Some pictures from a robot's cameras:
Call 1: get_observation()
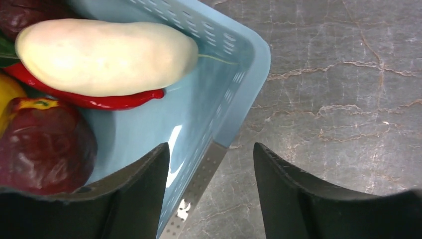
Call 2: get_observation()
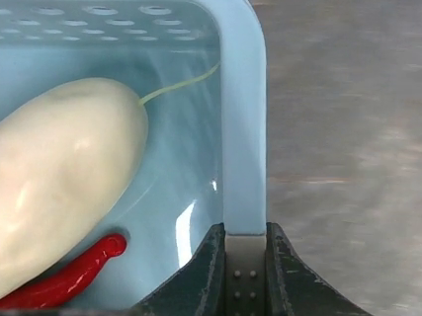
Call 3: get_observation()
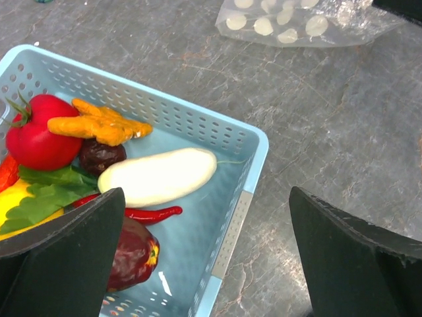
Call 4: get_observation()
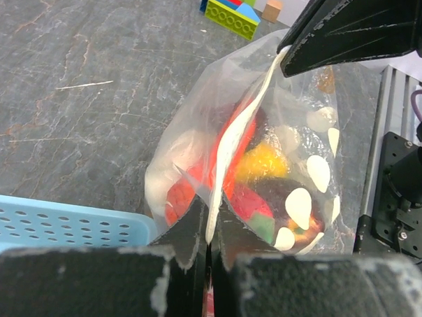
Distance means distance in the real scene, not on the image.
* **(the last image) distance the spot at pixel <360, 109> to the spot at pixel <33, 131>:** 48.3 centimetres
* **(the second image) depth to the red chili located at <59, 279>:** 18.7 centimetres
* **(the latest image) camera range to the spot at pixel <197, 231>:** 9.0 centimetres
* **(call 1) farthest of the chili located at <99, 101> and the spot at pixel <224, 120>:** the chili located at <99, 101>
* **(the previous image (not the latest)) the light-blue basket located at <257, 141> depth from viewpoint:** 28.3 centimetres
